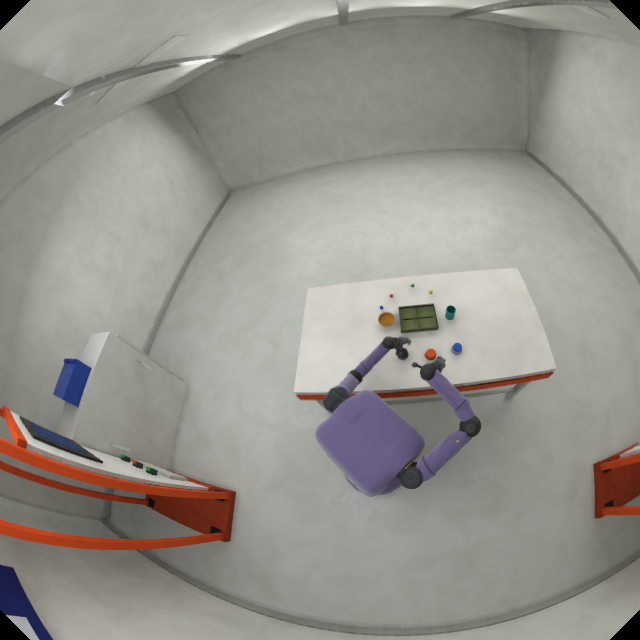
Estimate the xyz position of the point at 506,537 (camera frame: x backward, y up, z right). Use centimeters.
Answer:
(-117.5, -175.9, 150.8)

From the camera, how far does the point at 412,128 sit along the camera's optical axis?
4445mm

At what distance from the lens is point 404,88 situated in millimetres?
3681

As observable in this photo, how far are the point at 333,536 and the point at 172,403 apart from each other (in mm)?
2247

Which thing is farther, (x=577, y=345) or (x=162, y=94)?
(x=162, y=94)

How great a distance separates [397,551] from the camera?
1427 mm

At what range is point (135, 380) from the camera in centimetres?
216.3

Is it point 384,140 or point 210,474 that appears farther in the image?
point 384,140

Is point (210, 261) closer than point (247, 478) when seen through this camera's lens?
No

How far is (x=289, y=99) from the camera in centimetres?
414.7

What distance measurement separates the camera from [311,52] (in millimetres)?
3201

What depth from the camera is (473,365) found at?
4.635 ft

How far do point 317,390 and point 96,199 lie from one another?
13.653 feet

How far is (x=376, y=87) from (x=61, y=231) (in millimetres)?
6109

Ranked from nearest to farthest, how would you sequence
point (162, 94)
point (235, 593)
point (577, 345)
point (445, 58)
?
point (235, 593)
point (577, 345)
point (445, 58)
point (162, 94)

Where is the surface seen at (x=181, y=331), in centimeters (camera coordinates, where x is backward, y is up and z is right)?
(-356.4, -17.5, -210.2)

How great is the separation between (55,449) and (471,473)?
2.95 metres

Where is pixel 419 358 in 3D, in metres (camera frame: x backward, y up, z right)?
(-1.556, -0.244, 0.631)

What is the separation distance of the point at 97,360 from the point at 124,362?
32.5 cm

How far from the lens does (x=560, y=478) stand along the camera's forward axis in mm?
1245

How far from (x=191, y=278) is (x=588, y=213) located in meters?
7.47

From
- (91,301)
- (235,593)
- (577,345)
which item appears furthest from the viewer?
(91,301)

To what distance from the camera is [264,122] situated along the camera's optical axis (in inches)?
181.78
